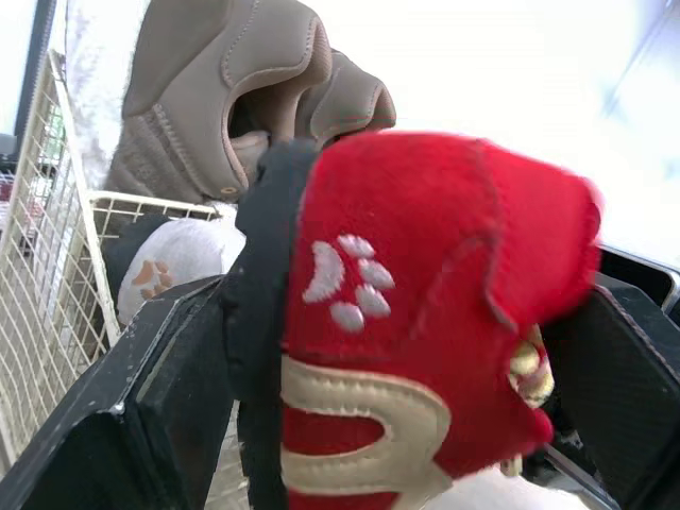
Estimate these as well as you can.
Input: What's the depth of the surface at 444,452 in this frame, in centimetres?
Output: 8.1
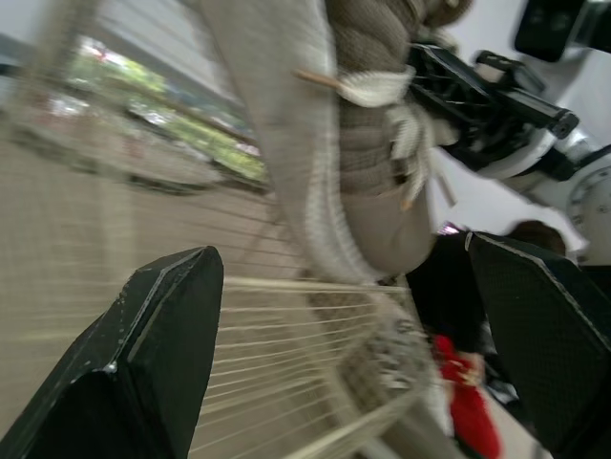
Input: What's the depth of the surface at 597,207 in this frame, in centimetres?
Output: 23.9
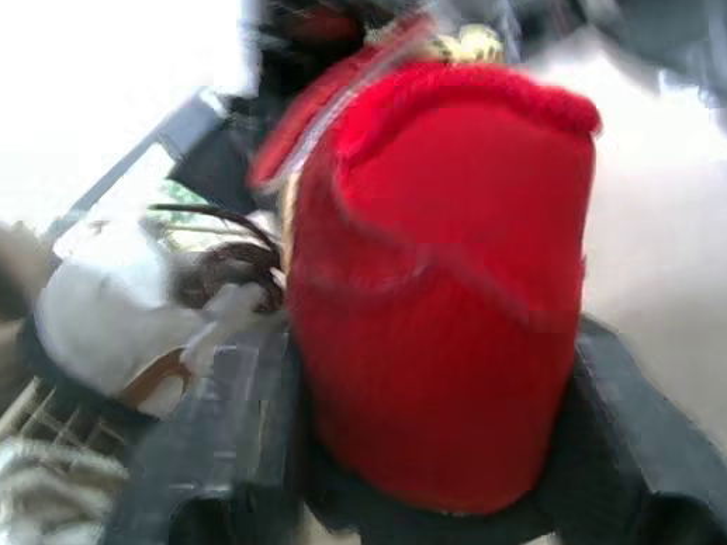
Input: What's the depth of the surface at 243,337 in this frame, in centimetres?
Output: 7.4
